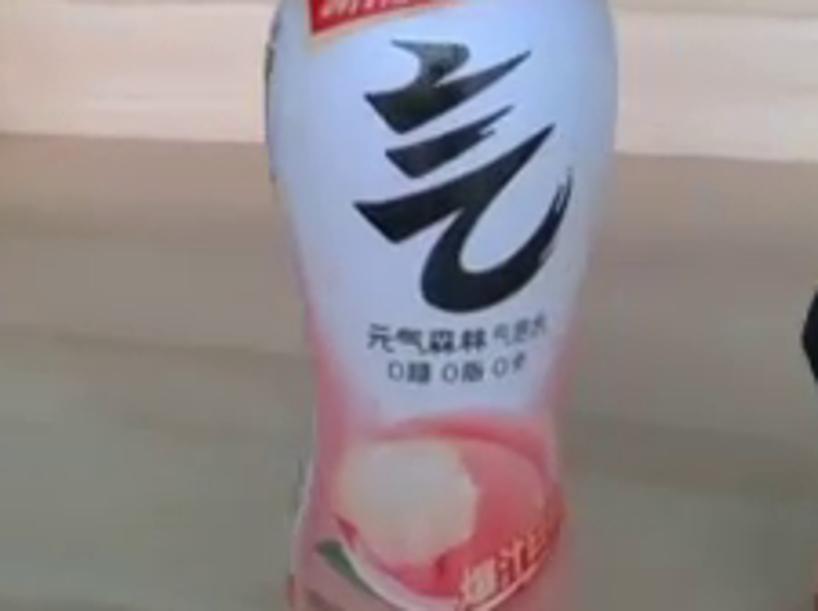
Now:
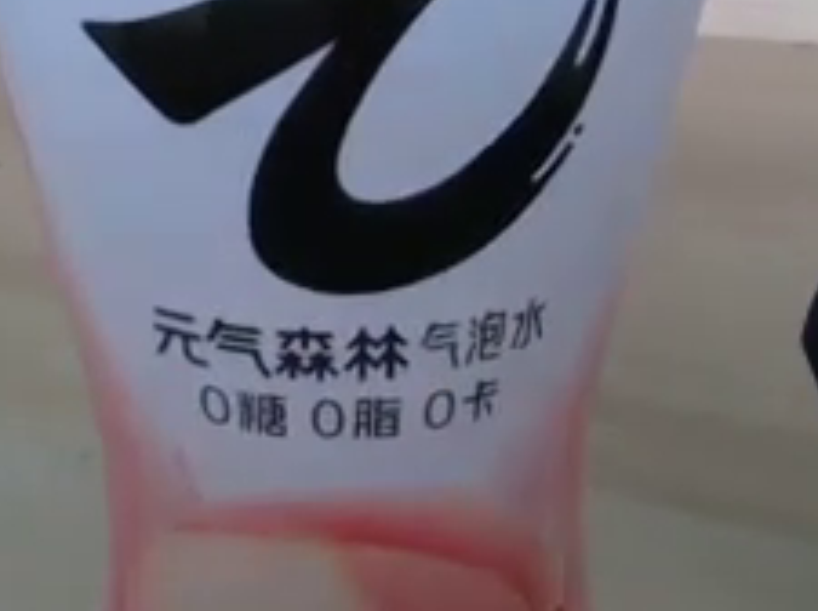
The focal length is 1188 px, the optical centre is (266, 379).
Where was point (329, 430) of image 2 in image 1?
[450, 379]
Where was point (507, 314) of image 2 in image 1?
[529, 320]
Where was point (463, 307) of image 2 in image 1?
[511, 317]
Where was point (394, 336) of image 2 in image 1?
[481, 331]
